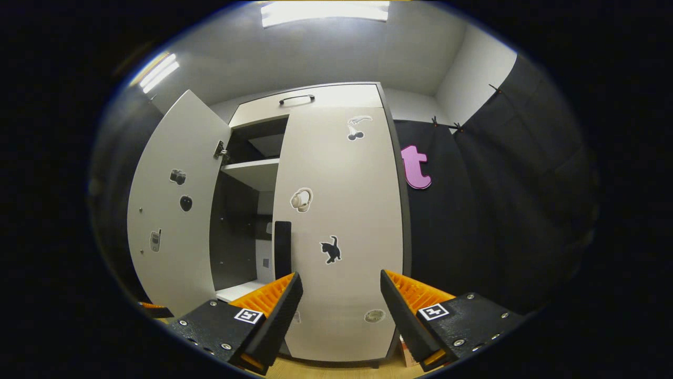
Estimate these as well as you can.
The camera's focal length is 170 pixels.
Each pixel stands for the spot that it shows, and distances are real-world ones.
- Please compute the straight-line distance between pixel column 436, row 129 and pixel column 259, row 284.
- Roughly 53.4 inches
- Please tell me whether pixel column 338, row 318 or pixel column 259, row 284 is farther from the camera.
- Pixel column 259, row 284
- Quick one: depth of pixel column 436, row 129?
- Roughly 35.1 inches
